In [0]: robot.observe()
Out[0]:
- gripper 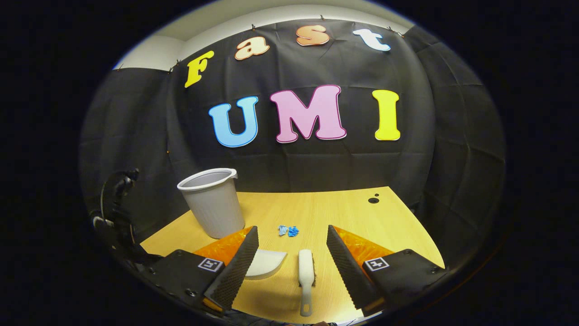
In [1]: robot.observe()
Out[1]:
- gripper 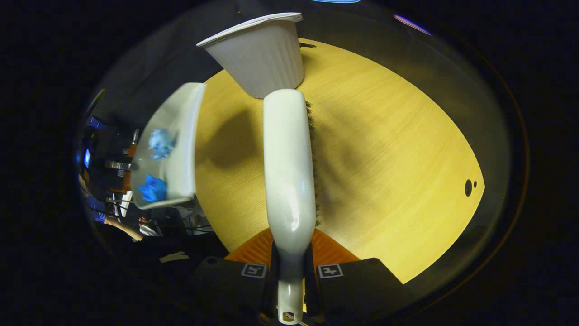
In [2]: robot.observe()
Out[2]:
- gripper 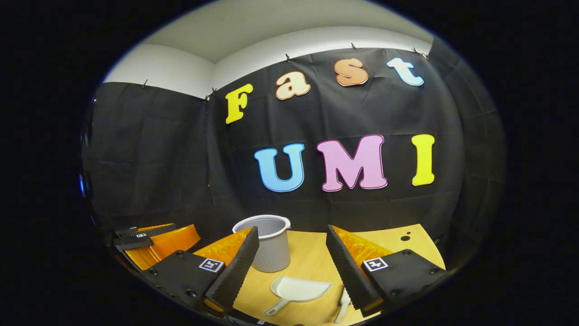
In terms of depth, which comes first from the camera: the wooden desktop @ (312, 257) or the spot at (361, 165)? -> It looks like the wooden desktop @ (312, 257) is nearer.
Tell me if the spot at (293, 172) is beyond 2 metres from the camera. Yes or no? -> no
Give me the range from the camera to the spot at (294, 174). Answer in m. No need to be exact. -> Its depth is about 0.86 metres.
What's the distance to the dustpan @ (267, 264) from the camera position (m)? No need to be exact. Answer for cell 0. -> Somewhere near 0.32 metres.
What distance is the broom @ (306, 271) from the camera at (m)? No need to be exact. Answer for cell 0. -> I'd estimate 0.25 metres.
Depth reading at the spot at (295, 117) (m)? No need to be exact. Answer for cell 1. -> Estimated at 0.11 metres.
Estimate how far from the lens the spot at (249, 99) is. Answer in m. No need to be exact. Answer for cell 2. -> 0.93 metres, roughly.
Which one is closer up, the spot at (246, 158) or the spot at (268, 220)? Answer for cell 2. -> The spot at (268, 220) is the nearer one.
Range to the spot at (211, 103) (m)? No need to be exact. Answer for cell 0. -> 0.67 metres, roughly.
